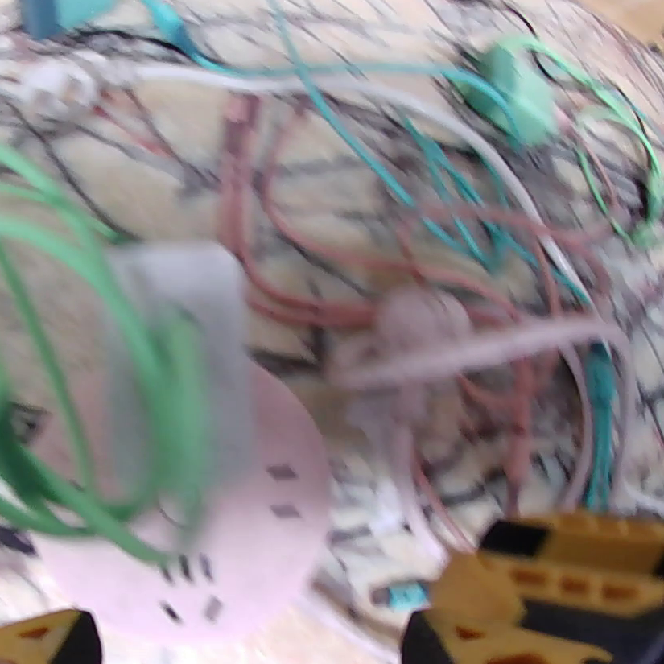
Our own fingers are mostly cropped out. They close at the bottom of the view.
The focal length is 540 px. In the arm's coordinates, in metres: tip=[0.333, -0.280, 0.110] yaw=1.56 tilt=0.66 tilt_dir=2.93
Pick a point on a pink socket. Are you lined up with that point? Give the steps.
Pink socket: at (260, 531)
Going straight down, the gripper lands at: (193, 557)
Offset right in the image ~ 0.021 m
Offset up in the image ~ 0.008 m
Image right, in the arm's axes = (cos(yaw), sin(yaw)) = (cos(1.56), sin(1.56)) = (0.011, 1.000)
Image up, in the arm's axes = (-sin(yaw), cos(yaw)) = (-1.000, 0.011)
Move = offset right * image right + offset up * image up = 0.021 * (0.011, 1.000) + 0.008 * (-1.000, 0.011) = (-0.008, 0.021) m
Goal = tip + move = (0.333, -0.280) + (-0.008, 0.021) = (0.325, -0.259) m
Distance to move = sqrt((-0.008)**2 + 0.021**2) = 0.022 m
Lined up (within 0.02 m)? 0.022 >= 0.02, so no
